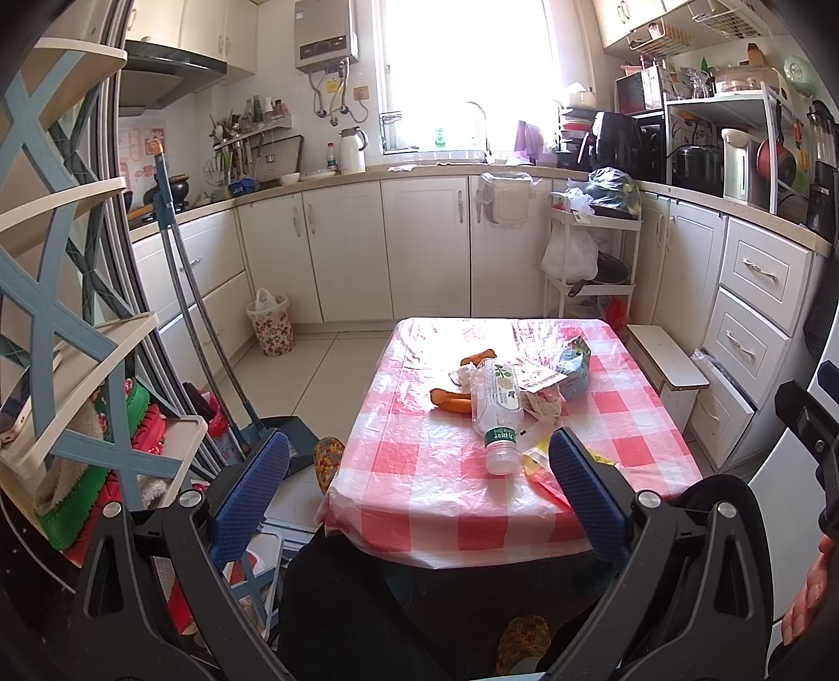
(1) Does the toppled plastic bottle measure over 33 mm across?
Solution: Yes
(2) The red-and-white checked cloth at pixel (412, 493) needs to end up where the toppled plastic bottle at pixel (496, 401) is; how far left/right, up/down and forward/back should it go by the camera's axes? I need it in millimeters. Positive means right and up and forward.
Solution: [107, 102, 49]
